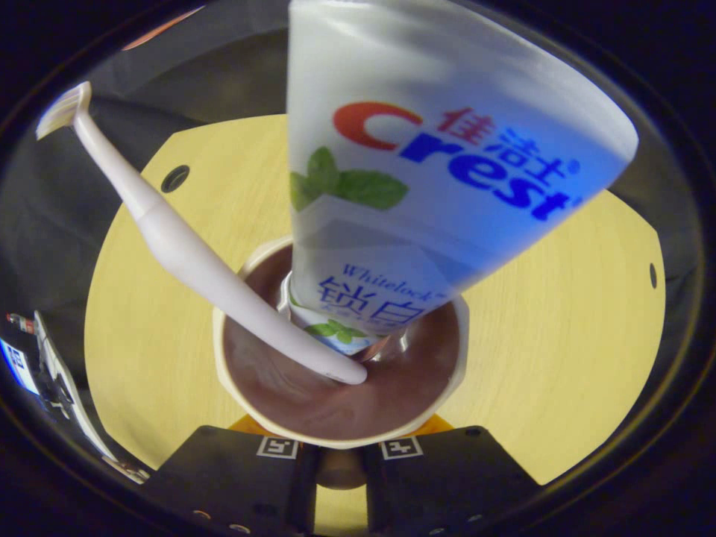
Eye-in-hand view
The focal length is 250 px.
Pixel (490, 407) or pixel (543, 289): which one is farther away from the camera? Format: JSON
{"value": "pixel (543, 289)"}
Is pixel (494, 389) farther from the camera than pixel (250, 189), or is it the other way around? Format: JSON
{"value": "pixel (250, 189)"}
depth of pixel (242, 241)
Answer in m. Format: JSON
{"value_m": 0.297}
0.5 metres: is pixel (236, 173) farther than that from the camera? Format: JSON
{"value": false}
